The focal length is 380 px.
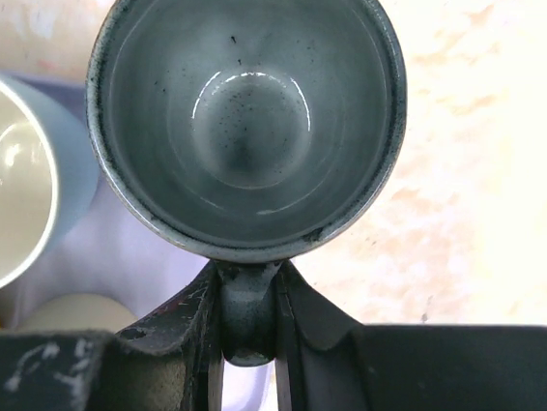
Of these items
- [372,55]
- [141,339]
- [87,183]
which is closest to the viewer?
[141,339]

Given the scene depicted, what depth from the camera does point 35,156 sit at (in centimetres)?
21.2

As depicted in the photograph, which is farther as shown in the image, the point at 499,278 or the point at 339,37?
the point at 499,278

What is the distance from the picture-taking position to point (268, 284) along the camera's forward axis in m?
0.113

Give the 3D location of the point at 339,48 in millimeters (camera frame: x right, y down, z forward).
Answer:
(19, -46, 111)

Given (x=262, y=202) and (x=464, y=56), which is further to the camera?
(x=464, y=56)

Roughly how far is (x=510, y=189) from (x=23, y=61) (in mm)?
333

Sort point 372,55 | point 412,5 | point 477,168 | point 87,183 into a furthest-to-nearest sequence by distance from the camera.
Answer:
1. point 477,168
2. point 412,5
3. point 87,183
4. point 372,55

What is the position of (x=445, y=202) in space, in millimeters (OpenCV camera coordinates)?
(123, -2, 275)

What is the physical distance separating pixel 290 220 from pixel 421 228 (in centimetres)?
19.2

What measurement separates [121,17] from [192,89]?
0.032 metres

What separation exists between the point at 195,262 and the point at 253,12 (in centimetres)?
16.7

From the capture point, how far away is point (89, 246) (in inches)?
8.98

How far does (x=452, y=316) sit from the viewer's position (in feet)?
0.955

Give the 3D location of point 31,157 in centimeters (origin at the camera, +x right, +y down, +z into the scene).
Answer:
(-13.9, -2.8, 21.2)

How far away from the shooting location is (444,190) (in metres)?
0.273

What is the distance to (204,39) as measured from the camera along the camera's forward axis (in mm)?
115

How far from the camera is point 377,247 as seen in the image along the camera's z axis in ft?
0.884

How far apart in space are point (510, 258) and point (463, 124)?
11.2 cm

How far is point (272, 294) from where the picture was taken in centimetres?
10.8

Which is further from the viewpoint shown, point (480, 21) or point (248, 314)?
point (480, 21)

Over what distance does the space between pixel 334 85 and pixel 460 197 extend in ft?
0.653

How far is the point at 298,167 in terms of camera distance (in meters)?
0.127
